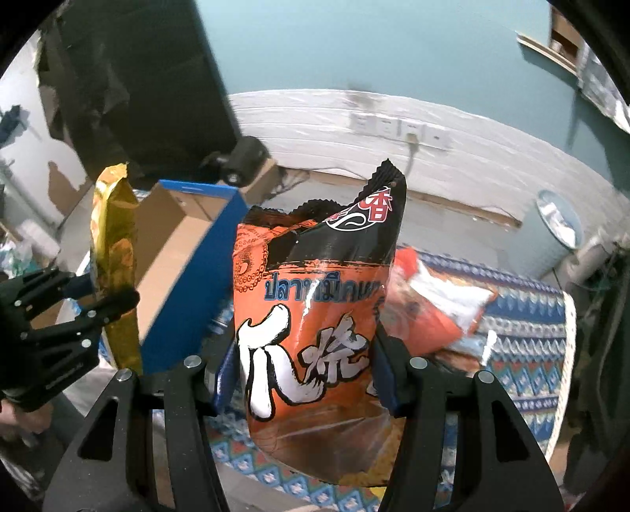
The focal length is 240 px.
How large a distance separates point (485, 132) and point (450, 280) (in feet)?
2.015

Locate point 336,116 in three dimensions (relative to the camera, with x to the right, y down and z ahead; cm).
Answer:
(11.1, -48.3, 74.8)

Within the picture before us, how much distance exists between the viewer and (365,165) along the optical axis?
0.881m

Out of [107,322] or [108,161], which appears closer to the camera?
[107,322]

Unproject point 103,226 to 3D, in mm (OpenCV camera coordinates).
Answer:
(-132, -19, 118)

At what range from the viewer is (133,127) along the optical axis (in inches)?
20.48

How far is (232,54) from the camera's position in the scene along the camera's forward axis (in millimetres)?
630

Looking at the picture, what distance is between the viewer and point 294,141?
36.01 inches

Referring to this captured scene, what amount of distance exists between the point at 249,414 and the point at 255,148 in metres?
1.013

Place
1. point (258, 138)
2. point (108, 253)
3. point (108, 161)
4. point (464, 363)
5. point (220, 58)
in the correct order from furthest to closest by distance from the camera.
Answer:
point (258, 138) > point (220, 58) > point (108, 161) > point (464, 363) > point (108, 253)

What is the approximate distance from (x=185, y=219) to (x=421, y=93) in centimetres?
73.9

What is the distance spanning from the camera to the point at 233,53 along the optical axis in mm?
623

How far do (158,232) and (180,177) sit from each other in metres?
0.435

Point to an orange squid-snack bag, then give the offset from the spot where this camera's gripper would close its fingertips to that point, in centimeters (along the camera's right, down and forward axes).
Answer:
(315,315), offset (0.2, -1.6, -5.0)

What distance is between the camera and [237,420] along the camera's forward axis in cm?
25.9

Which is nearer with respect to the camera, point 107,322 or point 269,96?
point 107,322

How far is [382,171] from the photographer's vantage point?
4.13 inches

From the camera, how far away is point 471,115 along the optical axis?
52.0 centimetres
